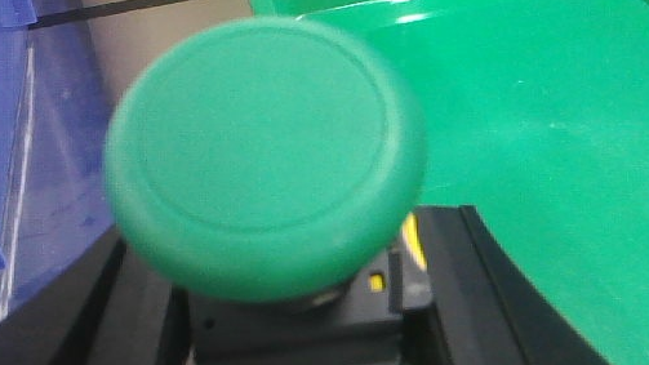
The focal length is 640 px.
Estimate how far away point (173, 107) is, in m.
0.075
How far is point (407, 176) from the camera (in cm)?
7.0
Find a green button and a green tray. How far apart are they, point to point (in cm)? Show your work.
Green button: at (267, 148), depth ≈ 7.1 cm
Green tray: at (558, 41), depth ≈ 36.7 cm
Difference across the image ≈ 15.8 cm
Depth difference = 36.7 - 7.1 = 29.6 cm
Total distance = sqrt(difference across the image^2 + depth difference^2) = sqrt(15.8^2 + 29.6^2) = 33.6 cm
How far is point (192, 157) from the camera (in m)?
0.071
